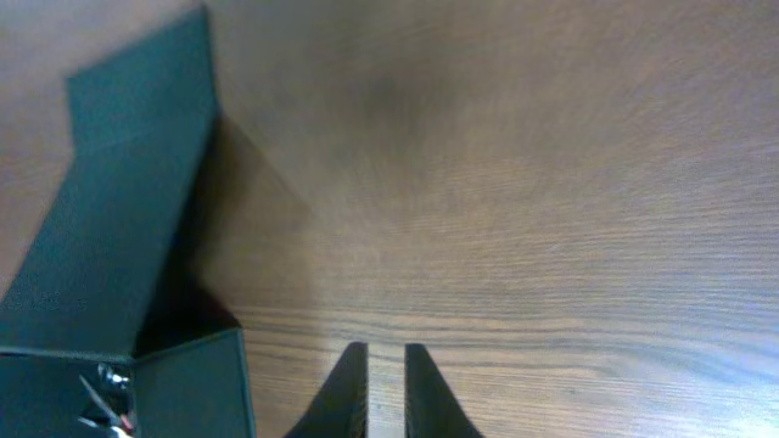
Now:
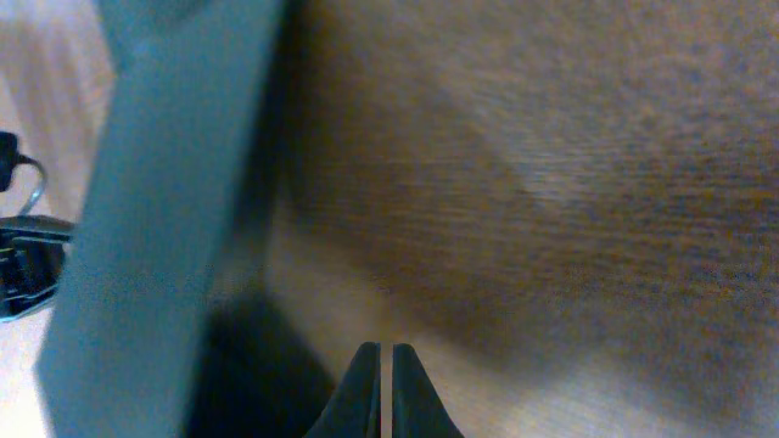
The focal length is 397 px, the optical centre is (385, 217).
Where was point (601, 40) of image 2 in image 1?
[300, 151]
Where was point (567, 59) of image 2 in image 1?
[294, 156]
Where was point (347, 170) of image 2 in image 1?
[230, 195]
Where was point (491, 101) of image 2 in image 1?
[278, 167]
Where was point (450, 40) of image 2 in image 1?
[267, 150]
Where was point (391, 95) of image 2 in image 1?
[248, 166]
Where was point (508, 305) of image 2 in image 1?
[285, 231]
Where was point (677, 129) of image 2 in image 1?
[315, 171]
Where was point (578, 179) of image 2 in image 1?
[299, 186]
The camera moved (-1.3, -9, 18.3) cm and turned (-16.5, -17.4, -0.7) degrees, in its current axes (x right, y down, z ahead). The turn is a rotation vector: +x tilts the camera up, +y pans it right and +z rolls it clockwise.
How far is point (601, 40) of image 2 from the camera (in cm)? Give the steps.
In image 1: (300, 151)
Lens distortion: small
Without the rotation = (300, 151) rotated by (16.5, 17.4, 0.7) degrees = (422, 25)
Parallax in x = 422 − 601 = -179 px
Pixels from centre = 422 − 385 = 37 px
Depth = (focal length × move right − pixels from centre × move ahead) ÷ parallax = (397 × (-1.3) − 37 × 18.3) ÷ (-179) = (-516.1 − 677.1) ÷ (-179) = -1193.2 ÷ (-179) = 6.7 cm
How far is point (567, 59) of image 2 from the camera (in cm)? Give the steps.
In image 1: (294, 156)
Lens distortion: small
Without the rotation = (294, 156) rotated by (16.5, 17.4, 0.7) degrees = (416, 32)
Parallax in x = 416 − 567 = -151 px
Pixels from centre = 416 − 385 = 31 px
Depth = (focal length × move right − pixels from centre × move ahead) ÷ parallax = (397 × (-1.3) − 31 × 18.3) ÷ (-151) = (-516.1 − 567.3) ÷ (-151) = -1083.4 ÷ (-151) = 7.2 cm
